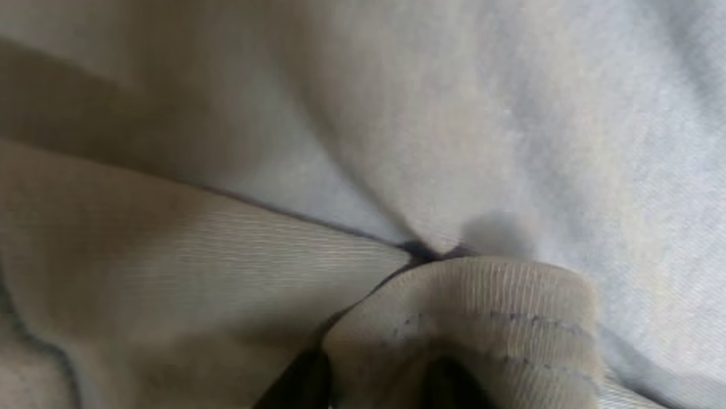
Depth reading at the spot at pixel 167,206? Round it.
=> Approximately 9 cm
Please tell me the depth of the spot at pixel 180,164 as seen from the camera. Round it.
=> Approximately 10 cm
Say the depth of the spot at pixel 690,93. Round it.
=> Approximately 9 cm
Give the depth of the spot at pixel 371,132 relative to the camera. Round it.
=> Approximately 10 cm
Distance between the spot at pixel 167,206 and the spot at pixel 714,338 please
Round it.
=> Approximately 11 cm
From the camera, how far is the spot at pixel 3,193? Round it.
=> Approximately 9 cm
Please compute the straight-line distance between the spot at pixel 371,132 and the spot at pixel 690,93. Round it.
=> Approximately 6 cm
